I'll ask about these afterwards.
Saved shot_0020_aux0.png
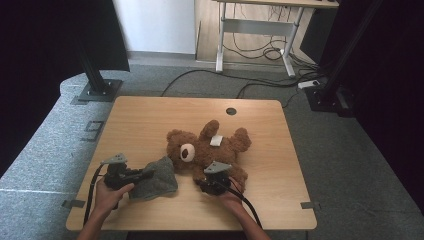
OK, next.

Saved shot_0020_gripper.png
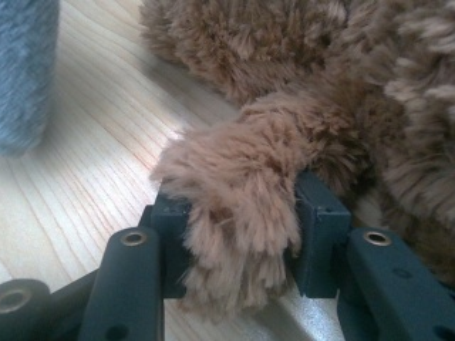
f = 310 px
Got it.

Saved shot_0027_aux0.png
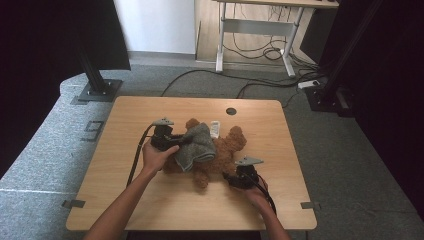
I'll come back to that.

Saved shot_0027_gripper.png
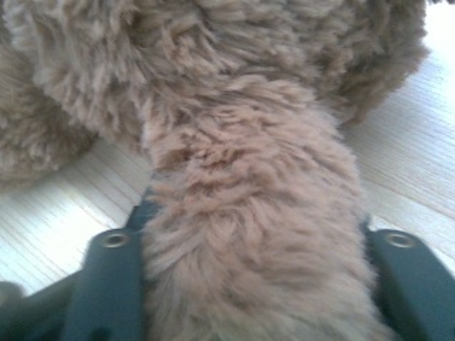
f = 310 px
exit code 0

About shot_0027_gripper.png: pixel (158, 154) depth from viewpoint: 8.1 cm
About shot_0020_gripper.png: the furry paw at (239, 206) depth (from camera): 7.5 cm
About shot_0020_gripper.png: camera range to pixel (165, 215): 7.3 cm
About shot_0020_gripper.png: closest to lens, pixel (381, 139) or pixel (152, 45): Pixel (381, 139)
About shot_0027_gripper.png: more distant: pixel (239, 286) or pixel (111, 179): Pixel (111, 179)
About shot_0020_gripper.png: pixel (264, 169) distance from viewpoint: 8.3 cm
